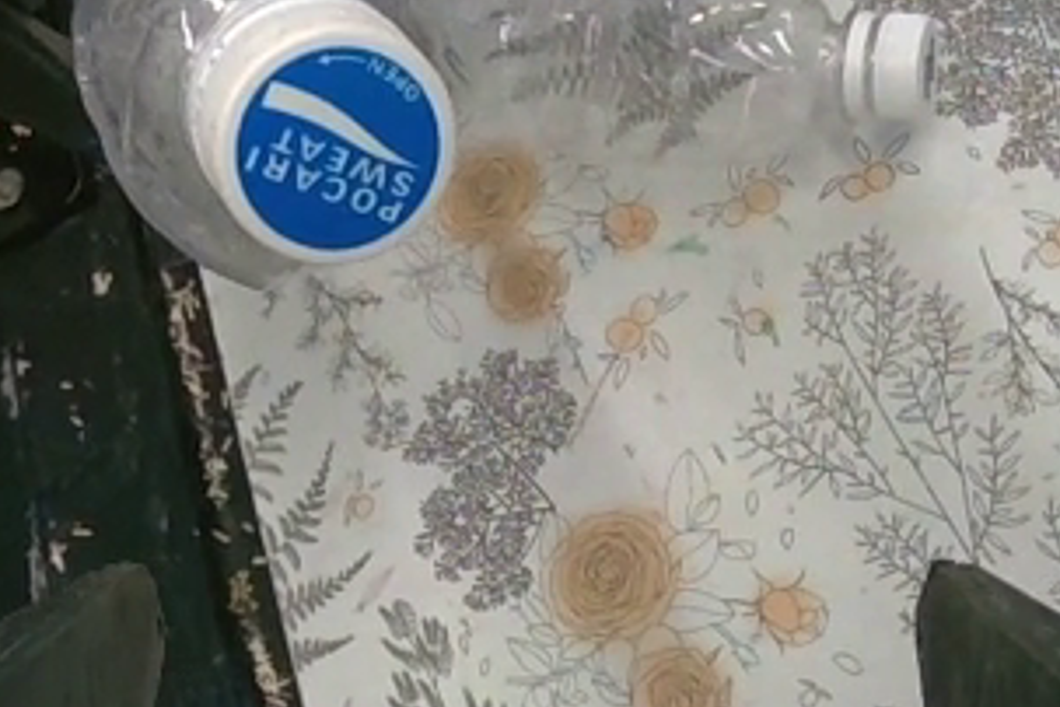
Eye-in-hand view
> Which image direction, right or left, takes a centred tool away from the white bottle cap seen at (320, 113)?
right
> Would the white bottle cap seen at (320, 113) appear on the left or right if this photo were shown mirrored?
right
